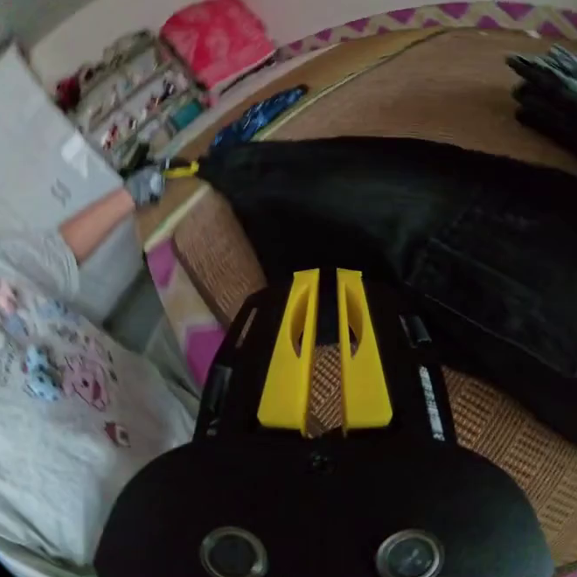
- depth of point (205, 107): 2515 mm
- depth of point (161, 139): 2553 mm
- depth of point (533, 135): 267 mm
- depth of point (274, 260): 407 mm
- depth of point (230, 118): 1341 mm
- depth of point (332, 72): 980 mm
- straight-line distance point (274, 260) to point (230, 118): 1420 mm
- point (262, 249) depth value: 435 mm
